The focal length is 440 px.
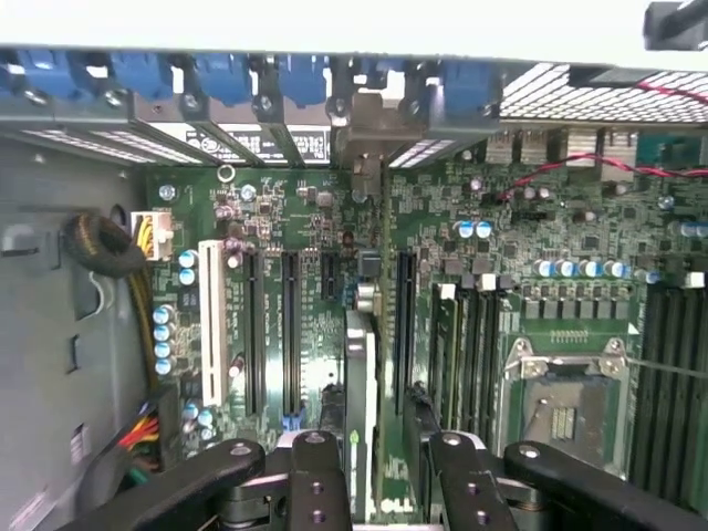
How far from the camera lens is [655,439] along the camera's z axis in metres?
0.255

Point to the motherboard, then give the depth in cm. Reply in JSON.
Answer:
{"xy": [321, 238], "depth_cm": 23.3}

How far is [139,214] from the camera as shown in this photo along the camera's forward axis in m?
0.205

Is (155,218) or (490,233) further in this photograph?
(490,233)

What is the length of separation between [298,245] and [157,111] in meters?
0.120

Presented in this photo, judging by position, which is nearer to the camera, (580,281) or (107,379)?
(107,379)

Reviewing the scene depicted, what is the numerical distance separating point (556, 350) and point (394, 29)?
0.219m

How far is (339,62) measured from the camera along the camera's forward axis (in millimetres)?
112

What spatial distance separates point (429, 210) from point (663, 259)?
0.447 feet

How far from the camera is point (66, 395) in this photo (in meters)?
0.171

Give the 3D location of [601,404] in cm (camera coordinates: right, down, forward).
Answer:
(14.4, 7.8, 25.1)

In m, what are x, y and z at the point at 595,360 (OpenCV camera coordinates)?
(0.138, 0.051, 0.246)

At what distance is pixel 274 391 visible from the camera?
0.240 m

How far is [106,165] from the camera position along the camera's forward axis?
19.8 cm

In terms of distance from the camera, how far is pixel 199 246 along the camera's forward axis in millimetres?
217

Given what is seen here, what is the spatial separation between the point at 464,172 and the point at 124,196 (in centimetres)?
17.4

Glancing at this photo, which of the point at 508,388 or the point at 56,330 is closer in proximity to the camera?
the point at 56,330

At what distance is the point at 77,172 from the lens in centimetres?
17.6

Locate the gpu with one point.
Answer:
[358,409]
